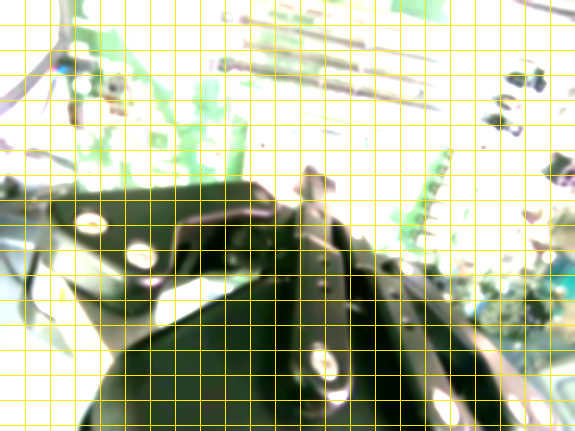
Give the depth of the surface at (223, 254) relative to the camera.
0.107m

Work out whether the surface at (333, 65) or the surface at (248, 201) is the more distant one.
the surface at (333, 65)

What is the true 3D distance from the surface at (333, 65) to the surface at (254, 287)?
0.126m

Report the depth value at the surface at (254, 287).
0.083m

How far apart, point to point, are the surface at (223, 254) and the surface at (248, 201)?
0.018m

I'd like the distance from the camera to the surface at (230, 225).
0.102m

